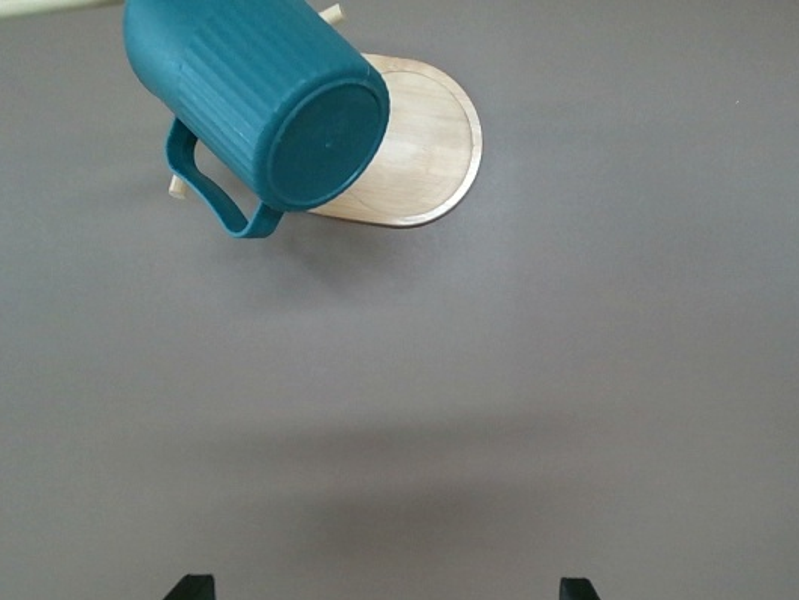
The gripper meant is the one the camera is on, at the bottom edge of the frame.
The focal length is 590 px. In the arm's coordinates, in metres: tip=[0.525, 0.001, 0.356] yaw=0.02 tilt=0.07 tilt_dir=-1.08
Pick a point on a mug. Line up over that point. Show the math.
Mug: pixel (260, 82)
Spot straight below the gripper: (402, 377)
Error right in the picture ≈ -0.049 m
Error up in the picture ≈ 0.165 m
Picture right, in the arm's axes = (cos(yaw), sin(yaw)) = (cos(0.02), sin(0.02)) = (1.000, 0.020)
Picture up, in the arm's axes = (-sin(yaw), cos(yaw)) = (-0.020, 1.000)
Move = error right × picture right + error up × picture up = -0.049 × (1.000, 0.020) + 0.165 × (-0.020, 1.000) = (-0.052, 0.164) m
Goal = tip + move = (0.525, 0.001) + (-0.052, 0.164) = (0.473, 0.165) m
Distance to move = √((-0.052)² + 0.164²) = 0.172 m
Lined up before the move (within 0.02 m)? 0.172 ≥ 0.02, so no
